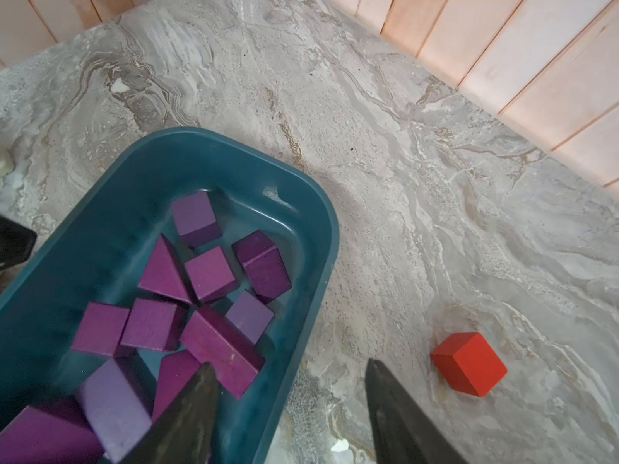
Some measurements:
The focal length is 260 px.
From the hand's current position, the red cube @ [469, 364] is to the right.
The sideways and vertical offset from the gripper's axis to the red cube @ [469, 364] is 125 millimetres right and 76 millimetres down.
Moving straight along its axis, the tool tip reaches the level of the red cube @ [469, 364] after 64 millimetres.
